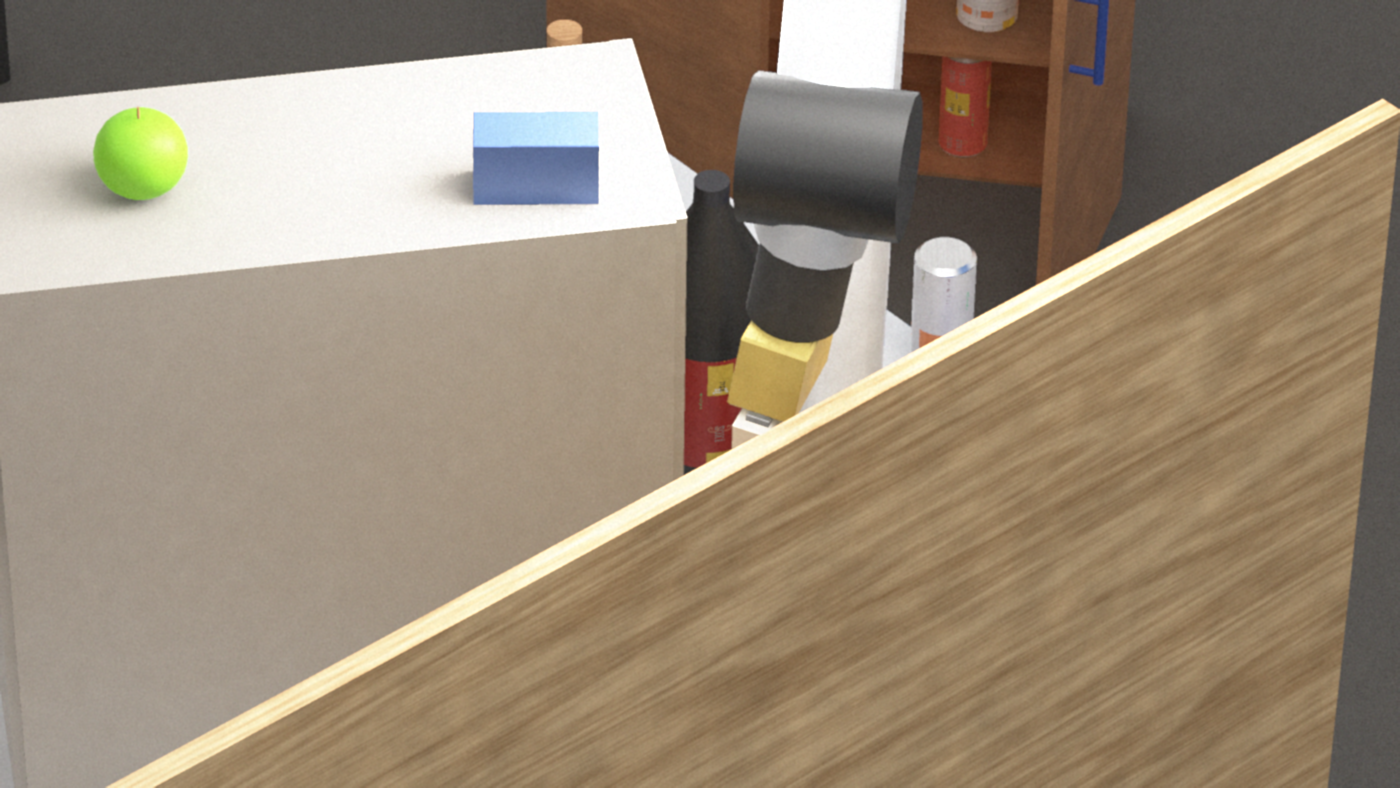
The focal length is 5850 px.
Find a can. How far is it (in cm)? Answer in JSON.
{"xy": [942, 289], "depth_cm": 500.7}
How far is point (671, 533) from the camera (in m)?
4.156
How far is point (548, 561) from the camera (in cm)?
409.3
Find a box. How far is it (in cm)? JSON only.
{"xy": [536, 158], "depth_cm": 437.8}
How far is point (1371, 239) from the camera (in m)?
4.580
